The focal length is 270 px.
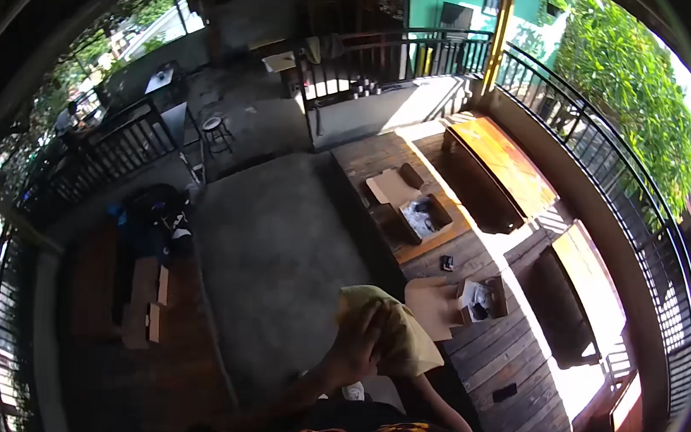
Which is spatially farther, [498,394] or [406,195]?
[406,195]

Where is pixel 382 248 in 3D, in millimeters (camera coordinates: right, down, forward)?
(230, 197, 1618)

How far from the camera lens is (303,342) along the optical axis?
143.2 cm

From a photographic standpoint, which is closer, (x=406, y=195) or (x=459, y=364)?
(x=459, y=364)

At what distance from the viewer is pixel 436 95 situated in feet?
7.23

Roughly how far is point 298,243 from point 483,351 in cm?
140.0

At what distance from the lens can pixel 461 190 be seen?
69.24 inches

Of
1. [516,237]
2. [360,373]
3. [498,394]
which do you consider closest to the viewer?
[360,373]

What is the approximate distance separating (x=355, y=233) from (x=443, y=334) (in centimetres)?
84.9

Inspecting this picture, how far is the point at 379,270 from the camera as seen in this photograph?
157.9cm

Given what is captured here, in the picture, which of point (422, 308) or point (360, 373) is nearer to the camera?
point (360, 373)

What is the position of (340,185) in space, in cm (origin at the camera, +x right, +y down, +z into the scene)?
(-3.7, -22.2, 189.8)

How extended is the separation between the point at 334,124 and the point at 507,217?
1.46 metres

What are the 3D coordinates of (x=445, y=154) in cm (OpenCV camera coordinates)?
(78.7, -47.9, 192.2)

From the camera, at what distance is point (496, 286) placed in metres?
1.36

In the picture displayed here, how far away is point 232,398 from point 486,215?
202.0 cm

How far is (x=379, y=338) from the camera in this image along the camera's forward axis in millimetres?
453

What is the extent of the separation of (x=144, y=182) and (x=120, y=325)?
3.415 feet

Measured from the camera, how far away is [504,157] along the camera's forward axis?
5.454 feet

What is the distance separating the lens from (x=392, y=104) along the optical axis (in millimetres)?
2020

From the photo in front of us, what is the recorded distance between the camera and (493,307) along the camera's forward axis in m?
1.31

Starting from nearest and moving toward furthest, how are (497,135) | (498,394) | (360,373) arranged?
1. (360,373)
2. (498,394)
3. (497,135)

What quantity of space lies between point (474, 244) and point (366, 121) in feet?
4.08
